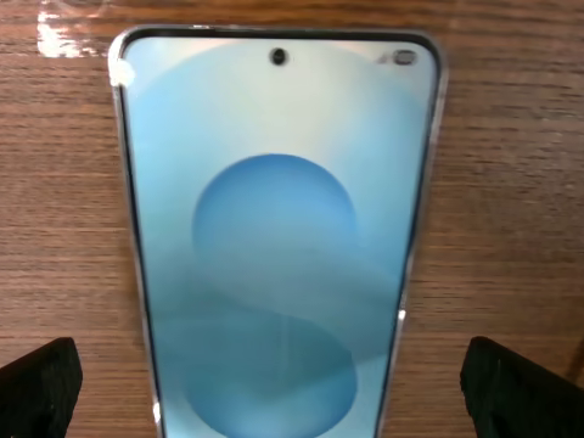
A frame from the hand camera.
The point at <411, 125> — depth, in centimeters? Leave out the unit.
10
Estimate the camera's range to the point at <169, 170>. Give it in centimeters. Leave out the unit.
10
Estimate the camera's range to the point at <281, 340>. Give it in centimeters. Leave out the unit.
12
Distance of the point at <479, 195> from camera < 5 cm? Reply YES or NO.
NO
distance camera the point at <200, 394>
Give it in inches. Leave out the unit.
5
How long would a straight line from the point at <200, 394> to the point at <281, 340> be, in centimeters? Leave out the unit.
3
